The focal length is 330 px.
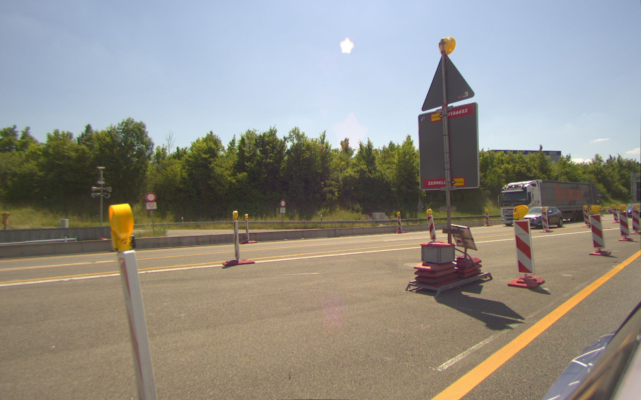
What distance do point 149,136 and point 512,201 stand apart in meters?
41.4

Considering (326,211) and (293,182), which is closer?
(326,211)

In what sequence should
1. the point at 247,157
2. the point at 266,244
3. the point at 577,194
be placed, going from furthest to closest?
the point at 247,157, the point at 577,194, the point at 266,244

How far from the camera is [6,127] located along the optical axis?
42.9 metres

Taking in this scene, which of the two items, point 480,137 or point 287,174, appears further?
point 287,174

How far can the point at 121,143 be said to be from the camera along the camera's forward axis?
129ft

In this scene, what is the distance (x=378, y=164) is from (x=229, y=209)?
67.1ft

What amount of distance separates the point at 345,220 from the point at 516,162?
142 ft

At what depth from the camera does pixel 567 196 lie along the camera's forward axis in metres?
33.1

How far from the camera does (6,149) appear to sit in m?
42.1

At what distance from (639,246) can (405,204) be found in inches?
1277

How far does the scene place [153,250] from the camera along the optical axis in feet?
47.6

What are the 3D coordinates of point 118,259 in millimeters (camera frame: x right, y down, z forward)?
(-6836, 2113, 11434)

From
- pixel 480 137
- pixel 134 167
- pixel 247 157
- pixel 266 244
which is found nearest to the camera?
pixel 480 137

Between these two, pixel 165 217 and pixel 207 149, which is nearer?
pixel 165 217

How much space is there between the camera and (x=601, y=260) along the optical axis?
29.5 ft

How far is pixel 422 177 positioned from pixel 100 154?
42.1 m

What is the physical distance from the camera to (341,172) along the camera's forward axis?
43374 mm

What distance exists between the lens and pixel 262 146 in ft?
142

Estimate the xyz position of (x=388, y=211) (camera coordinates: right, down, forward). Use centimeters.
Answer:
(914, 182, 4196)

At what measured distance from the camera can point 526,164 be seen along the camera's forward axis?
205 ft

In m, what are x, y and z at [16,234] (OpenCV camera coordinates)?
(-19.23, 2.37, 21.28)

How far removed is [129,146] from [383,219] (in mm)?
31137
